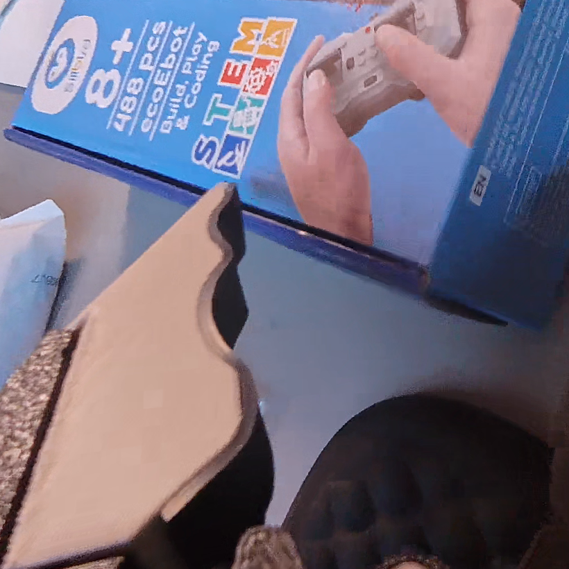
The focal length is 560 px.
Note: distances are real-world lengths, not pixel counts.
pixel (272,341) to pixel (318,266) straight line ... 0.035 meters.
range pixel (542,232) to pixel (214,499) ... 0.106 meters.
farther from viewpoint pixel (214,499) vs pixel (542,232) ... Pixel (542,232).
camera range to pixel (114,298) ... 0.105 meters.
pixel (272,341) camera range ... 0.228 meters.
